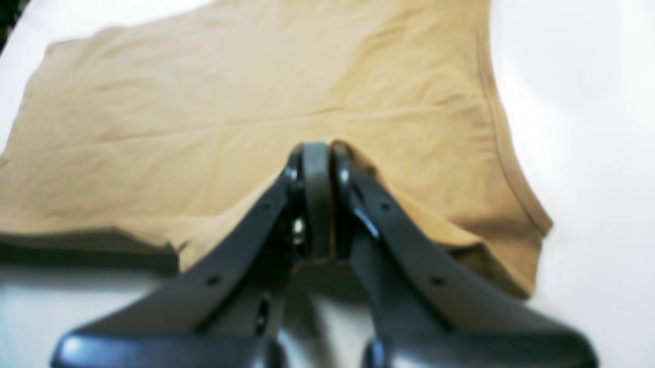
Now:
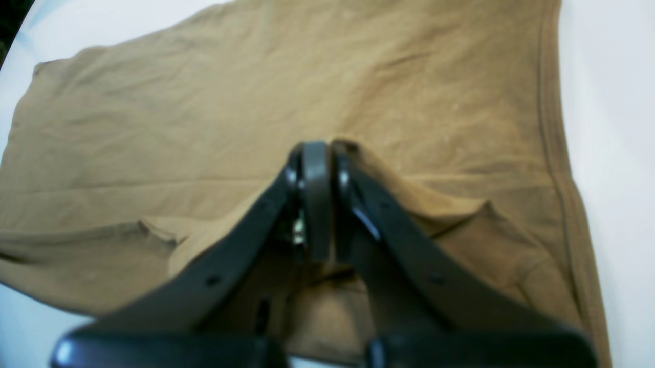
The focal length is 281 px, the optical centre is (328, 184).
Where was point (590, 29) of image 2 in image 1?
[511, 9]
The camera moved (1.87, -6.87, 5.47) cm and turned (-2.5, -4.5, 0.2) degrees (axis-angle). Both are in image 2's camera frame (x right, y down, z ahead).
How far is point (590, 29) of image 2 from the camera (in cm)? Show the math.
In image 1: (511, 9)
Lens distortion: small
With the camera's turn undone = (511, 9) rotated by (2.5, 4.5, -0.2) degrees = (550, -20)
Disparity in y = -20 - 29 = -49 px
Pixels from centre = -20 - 184 = -204 px
Depth = (focal length * move down - pixels from centre * move ahead) / disparity = (281 * (-6.87) - (-204) * 5.47) / (-49) = (-1930.47 - (-1115.88)) / (-49) = -814.59 / (-49) = 16.6 cm
